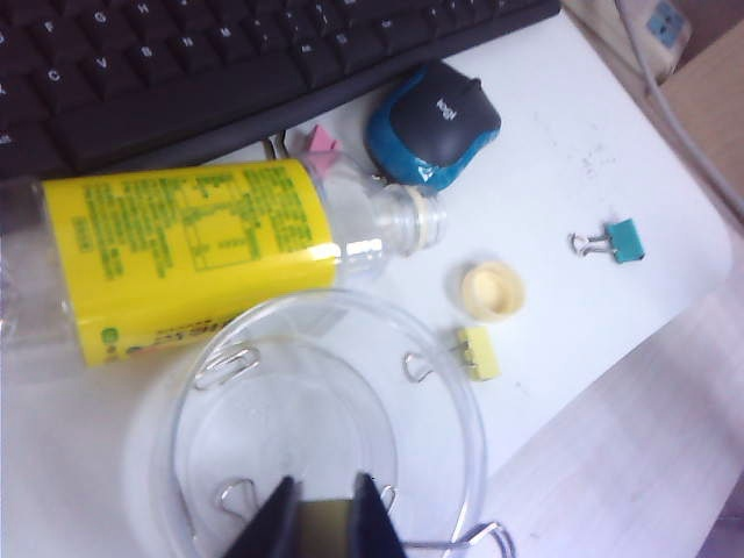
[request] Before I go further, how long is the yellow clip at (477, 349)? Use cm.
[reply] Roughly 2.6cm.
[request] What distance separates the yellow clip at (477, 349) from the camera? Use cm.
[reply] Roughly 25.3cm from the viewpoint.
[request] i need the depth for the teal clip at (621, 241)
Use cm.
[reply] Looks like 33.5cm.
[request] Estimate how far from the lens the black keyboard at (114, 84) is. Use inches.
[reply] The black keyboard at (114, 84) sits about 8.2in away.
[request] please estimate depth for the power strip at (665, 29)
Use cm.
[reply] Depth: 52.3cm.
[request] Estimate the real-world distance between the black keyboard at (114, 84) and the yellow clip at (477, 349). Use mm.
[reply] Around 192mm, point to point.
